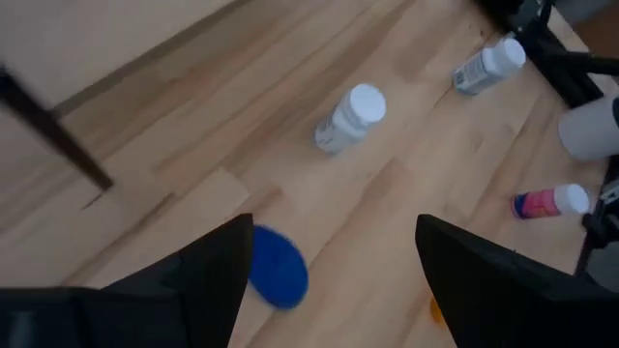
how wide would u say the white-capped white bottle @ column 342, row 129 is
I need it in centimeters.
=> I'd say 3.8cm.
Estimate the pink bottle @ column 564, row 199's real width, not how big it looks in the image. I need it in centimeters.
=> roughly 3.5cm
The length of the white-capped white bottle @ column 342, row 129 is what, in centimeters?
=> I'd put the white-capped white bottle @ column 342, row 129 at 8.8cm.
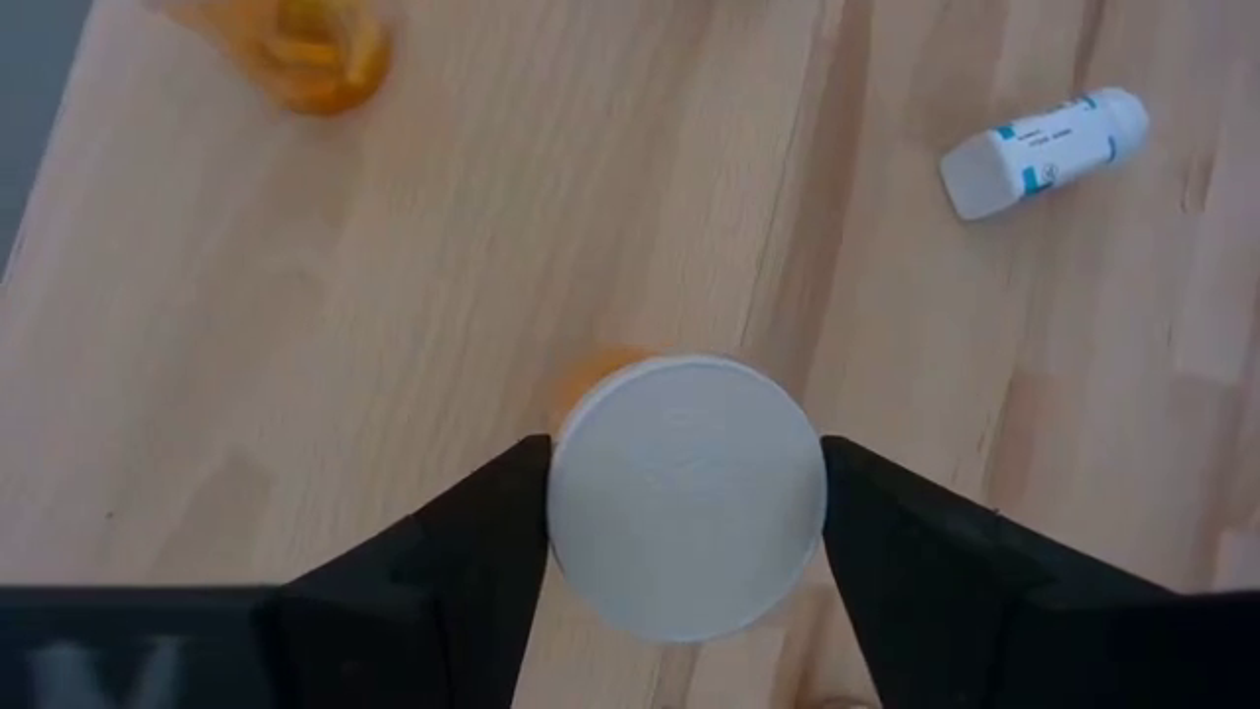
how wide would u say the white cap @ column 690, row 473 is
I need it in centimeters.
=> I'd say 4.3cm.
